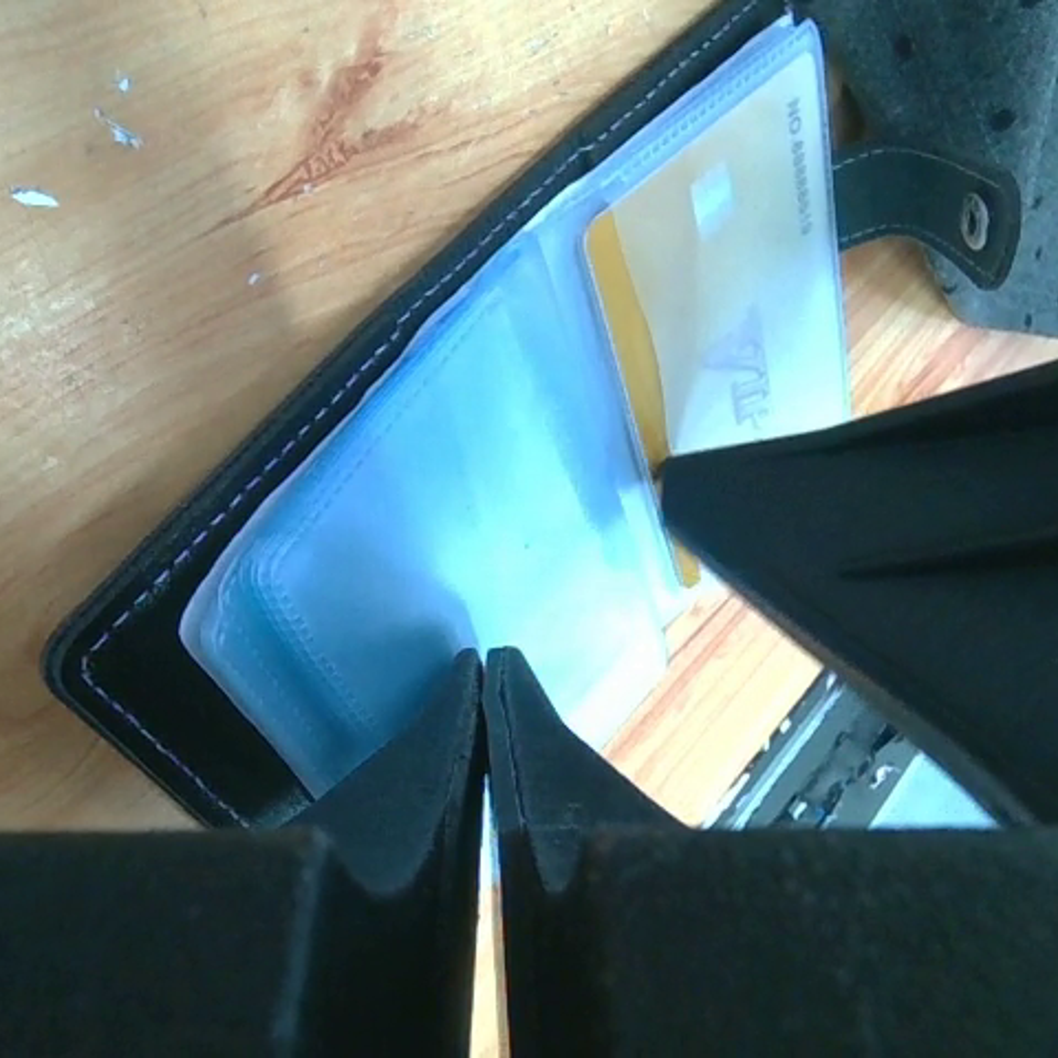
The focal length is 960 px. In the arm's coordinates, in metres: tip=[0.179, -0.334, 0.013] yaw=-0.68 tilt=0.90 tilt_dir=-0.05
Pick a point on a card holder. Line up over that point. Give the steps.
Card holder: pixel (124, 673)
Where the gripper would land: (447, 637)
Error right in the picture ≈ -0.056 m
Error up in the picture ≈ 0.019 m, ignoring height (the point only appears below the landing spot because of the viewpoint)
Picture right, in the arm's axes = (cos(yaw), sin(yaw)) = (cos(-0.68), sin(-0.68)) = (0.778, -0.629)
Picture up, in the arm's axes = (-sin(yaw), cos(yaw)) = (0.629, 0.778)
Move = error right × picture right + error up × picture up = -0.056 × (0.778, -0.629) + 0.019 × (0.629, 0.778) = (-0.032, 0.050) m
New position = tip + move = (0.179, -0.334) + (-0.032, 0.050) = (0.147, -0.284) m
Length of the move = √((-0.032)² + 0.050²) = 0.059 m
Already lined up (within 0.02 m)? 0.059 ≥ 0.02, so no
